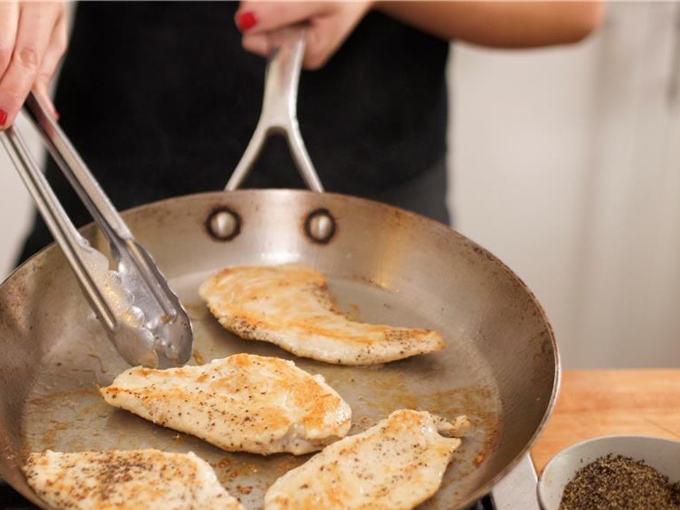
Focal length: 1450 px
**Question:** From the camera, how far is the metal tongs at [103, 285]?
**Answer:** 31.7 inches

**Question:** Sanity check: how long is the seared chicken breast at [237, 404] really?
**Answer:** 5.2 inches

**Question:** Planning a pinch grasp on the metal tongs at [103, 285]: how wide is it?
**Answer:** 1.5 inches

**Question:** What distance is there between the seared chicken breast at [237, 404] and the metal tongs at [103, 285]?
**Answer:** 4.1 inches

**Question:** From where this photo was taken, how far away is the seared chicken breast at [237, 404]?
**Answer:** 30.3 inches

